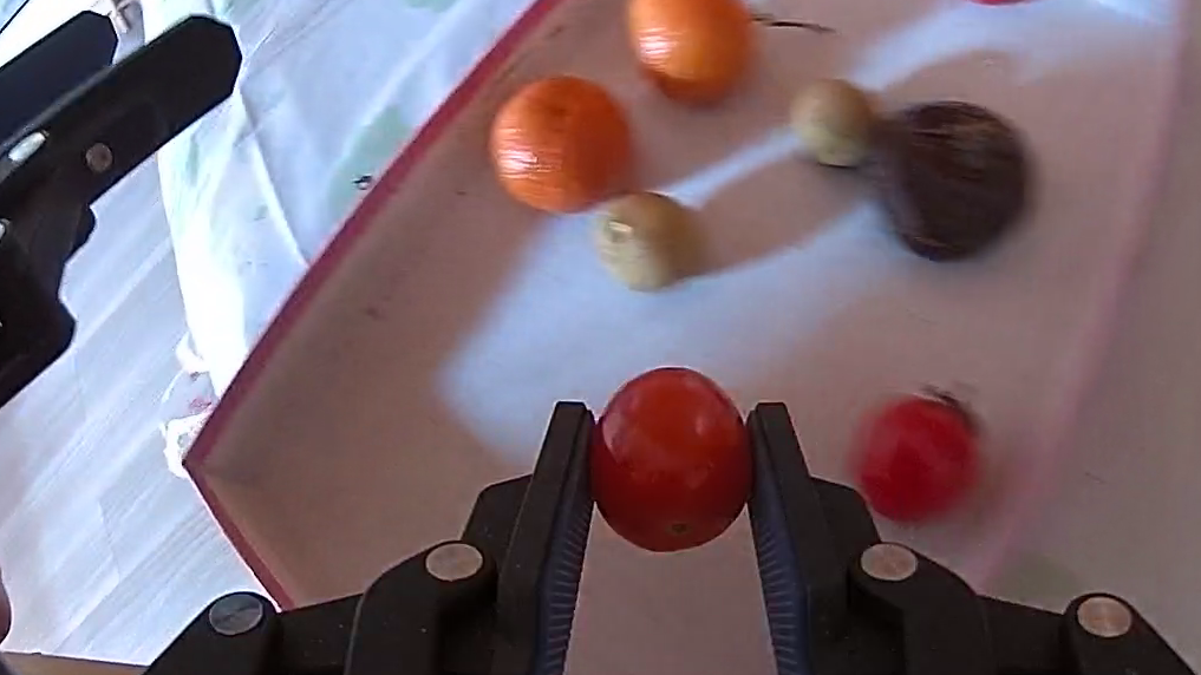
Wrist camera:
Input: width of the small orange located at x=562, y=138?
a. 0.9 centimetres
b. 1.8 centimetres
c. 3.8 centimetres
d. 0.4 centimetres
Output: c
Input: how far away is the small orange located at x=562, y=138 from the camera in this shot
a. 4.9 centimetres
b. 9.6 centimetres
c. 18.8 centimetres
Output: c
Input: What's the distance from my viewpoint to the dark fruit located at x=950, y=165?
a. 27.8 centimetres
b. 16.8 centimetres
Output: b
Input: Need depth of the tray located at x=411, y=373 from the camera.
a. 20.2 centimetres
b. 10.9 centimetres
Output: a
